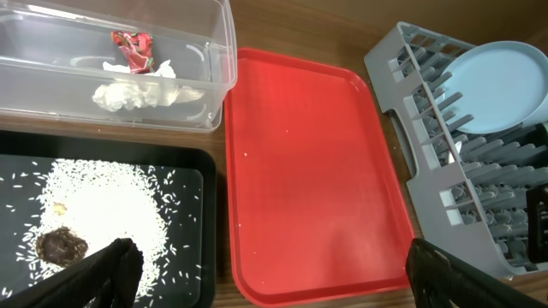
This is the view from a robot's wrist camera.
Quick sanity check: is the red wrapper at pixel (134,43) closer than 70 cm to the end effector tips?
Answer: yes
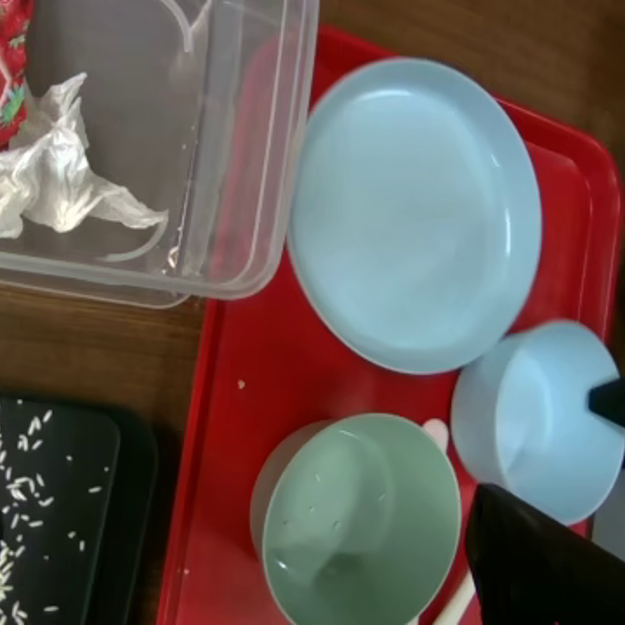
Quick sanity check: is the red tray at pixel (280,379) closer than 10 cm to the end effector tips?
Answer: no
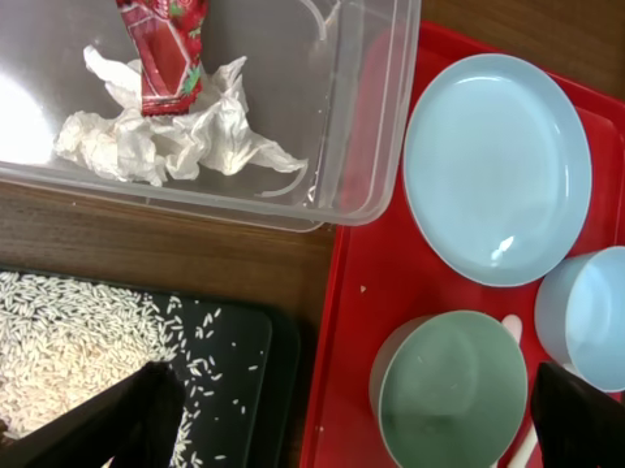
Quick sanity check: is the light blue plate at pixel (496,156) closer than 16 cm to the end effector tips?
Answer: no
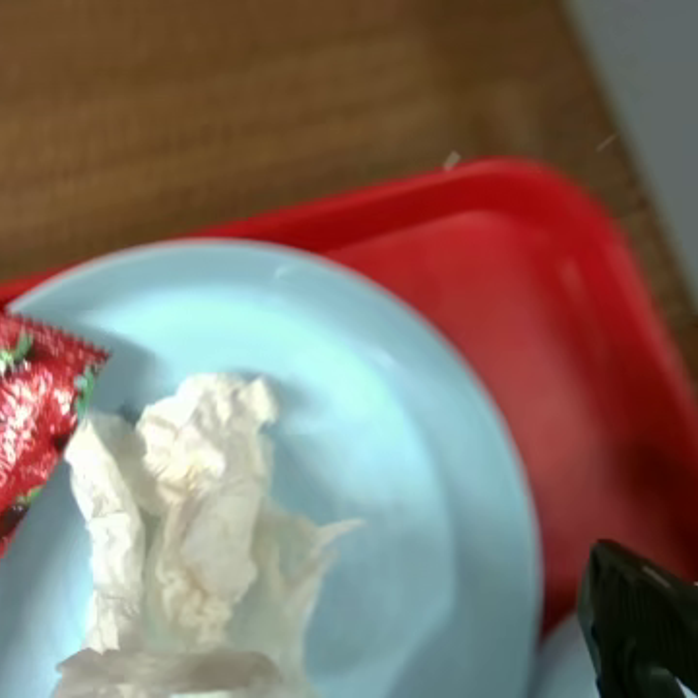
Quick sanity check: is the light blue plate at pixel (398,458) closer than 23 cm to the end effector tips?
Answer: yes
